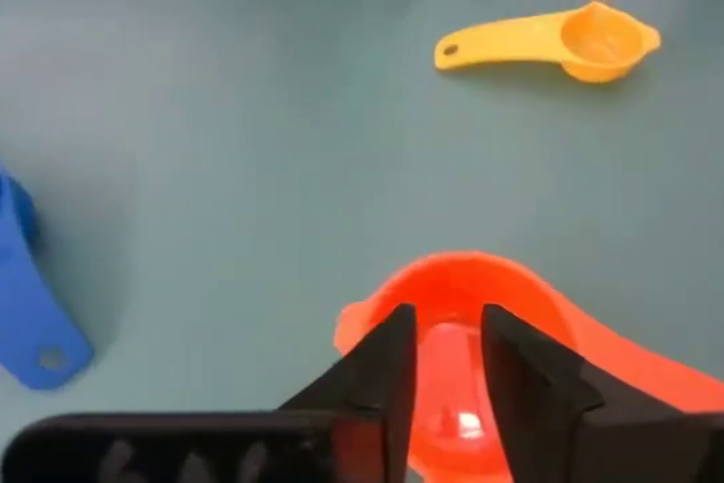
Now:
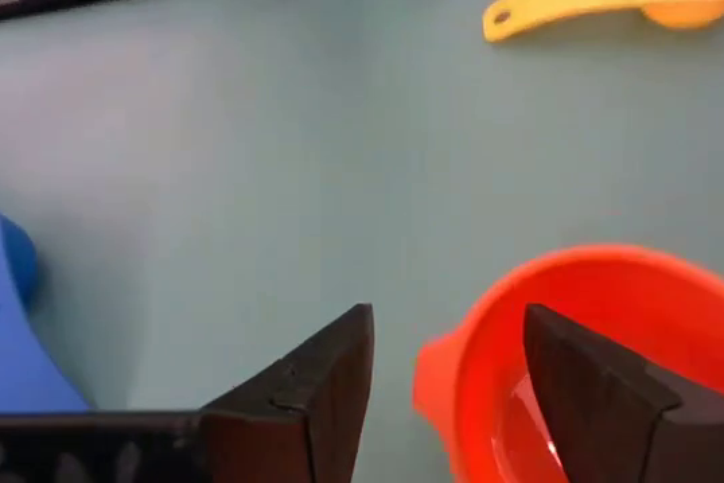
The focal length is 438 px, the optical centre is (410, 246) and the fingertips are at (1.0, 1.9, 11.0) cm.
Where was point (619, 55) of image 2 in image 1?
[538, 99]
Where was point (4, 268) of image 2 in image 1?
[15, 220]
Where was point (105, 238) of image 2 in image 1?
[97, 200]
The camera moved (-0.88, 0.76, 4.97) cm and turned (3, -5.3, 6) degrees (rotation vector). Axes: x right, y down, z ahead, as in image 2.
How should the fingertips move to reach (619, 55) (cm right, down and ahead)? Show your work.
Match in image 1: (538, 99)
Lens distortion: small
Without the rotation = (538, 99) rotated by (-3, 5.3, -6) degrees = (565, 105)
Parallax in x = 565 - 619 = -54 px
Pixels from centre = 565 - 410 = 155 px
Depth = (focal length × move right - pixels from centre × move ahead) / parallax = (438 × (-0.88) - 155 × 4.97) / (-54) = (-385.44 - 770.35) / (-54) = -1155.79 / (-54) = 21.4 cm
Right of the camera ≈ 10.4 cm
Down from the camera ≈ -9.5 cm
From the fingertips = (right, down, depth) - fingertips = (10.4, -9.5, 21.4) - (1.0, 1.9, 11.0) = (9.4, -11.4, 10.4) cm
Would closing now pinch that exact spot? no
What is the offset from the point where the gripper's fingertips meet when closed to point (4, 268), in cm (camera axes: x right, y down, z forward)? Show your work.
Match in image 1: (15, 220)
Lens distortion: small
Without the rotation = (15, 220) rotated by (-3, 5.3, -6) degrees = (83, 280)
Parallax in x = 83 - 4 = 79 px
Pixels from centre = 83 - 410 = -327 px
Depth = (focal length × move right - pixels from centre × move ahead) / parallax = (438 × (-0.88) - (-327) × 4.97) / 79 = (-385.44 - (-1625.19)) / 79 = 1239.75 / 79 = 15.7 cm
Right of the camera ≈ -14.8 cm
Down from the camera ≈ 0.8 cm
From the fingertips = (right, down, depth) - fingertips = (-14.8, 0.8, 15.7) - (1.0, 1.9, 11.0) = (-15.8, -1.1, 4.7) cm
Would closing now pinch that exact spot? no
